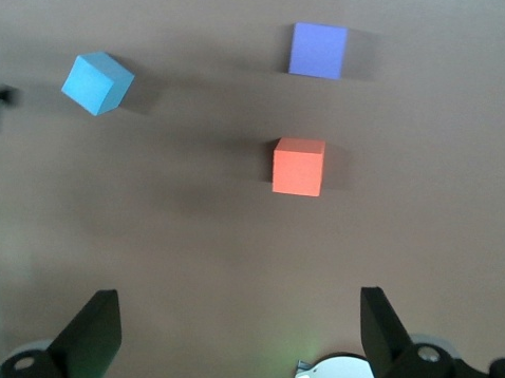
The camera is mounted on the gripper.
For my lab report, what is the width of the blue block seen at [97, 83]? Roughly is fine.
80mm.

Estimate how far from the lens the purple block seen at [318, 50] is. Roughly is fine.
487mm.

How far is the orange block seen at [297, 166] to the blue block seen at [97, 83]? Roughly is fine.
288mm.

